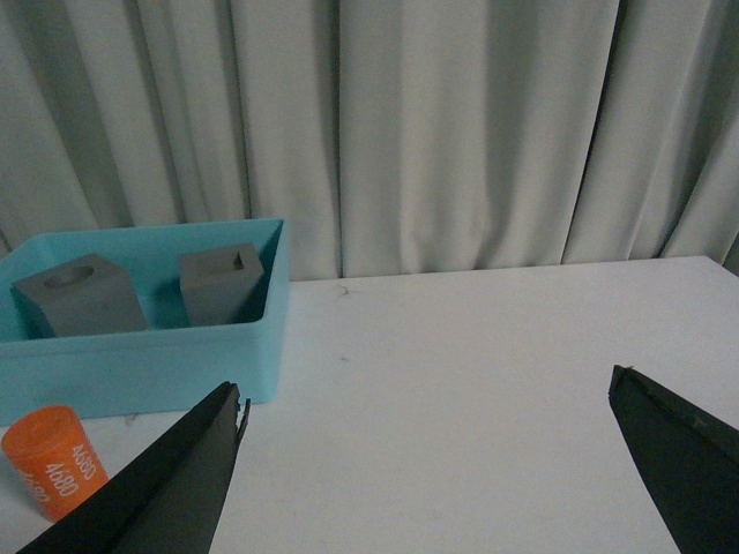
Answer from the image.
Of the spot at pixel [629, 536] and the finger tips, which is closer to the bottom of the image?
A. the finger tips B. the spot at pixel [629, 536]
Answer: B. the spot at pixel [629, 536]
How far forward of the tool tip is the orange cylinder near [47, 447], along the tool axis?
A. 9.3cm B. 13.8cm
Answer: B. 13.8cm
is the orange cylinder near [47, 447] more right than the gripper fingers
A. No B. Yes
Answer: A. No
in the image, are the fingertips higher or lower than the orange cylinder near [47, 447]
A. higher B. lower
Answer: A. higher
